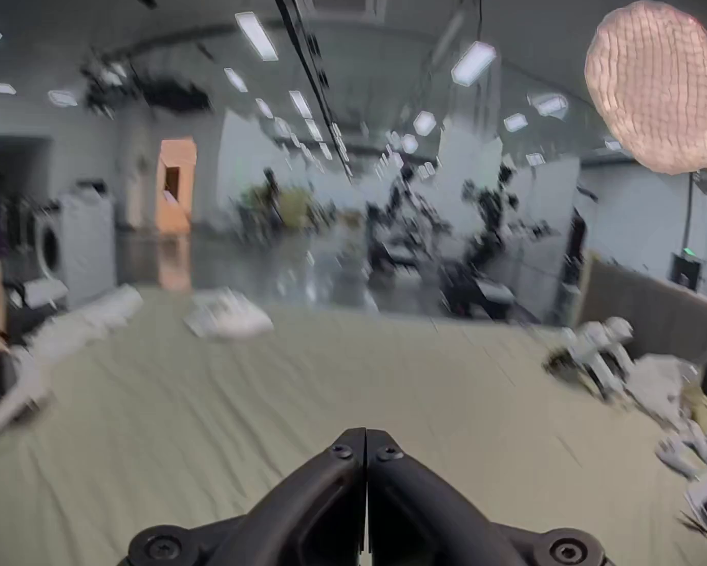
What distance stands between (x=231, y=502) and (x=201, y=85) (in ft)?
26.575

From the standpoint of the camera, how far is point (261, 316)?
0.848 metres

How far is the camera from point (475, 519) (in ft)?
0.164

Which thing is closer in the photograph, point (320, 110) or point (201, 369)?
point (201, 369)

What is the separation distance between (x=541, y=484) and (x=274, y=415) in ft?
1.539

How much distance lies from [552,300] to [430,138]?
5508mm

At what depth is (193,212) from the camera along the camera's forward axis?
20.688 ft

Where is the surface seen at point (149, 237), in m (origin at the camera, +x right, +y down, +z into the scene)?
(-4.412, -1.045, 5.266)

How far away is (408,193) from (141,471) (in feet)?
13.682

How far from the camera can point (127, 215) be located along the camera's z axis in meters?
5.495

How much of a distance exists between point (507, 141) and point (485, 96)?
171.5 centimetres

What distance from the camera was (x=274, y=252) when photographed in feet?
15.738

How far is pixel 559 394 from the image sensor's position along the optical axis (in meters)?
0.590

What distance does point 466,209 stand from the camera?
18.239 feet

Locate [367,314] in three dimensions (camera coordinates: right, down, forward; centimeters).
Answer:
(5.1, 11.1, 103.1)

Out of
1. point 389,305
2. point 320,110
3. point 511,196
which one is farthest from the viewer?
point 320,110

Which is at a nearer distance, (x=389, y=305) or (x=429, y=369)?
(x=429, y=369)

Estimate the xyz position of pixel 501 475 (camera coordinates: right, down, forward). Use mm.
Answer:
(234, 303, 351)

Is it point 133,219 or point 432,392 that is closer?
point 432,392

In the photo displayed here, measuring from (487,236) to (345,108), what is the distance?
585.6cm

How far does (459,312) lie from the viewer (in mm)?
2624

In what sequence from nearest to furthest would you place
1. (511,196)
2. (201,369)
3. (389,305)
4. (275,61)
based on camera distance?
(201,369), (511,196), (389,305), (275,61)

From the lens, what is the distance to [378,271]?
4.242m
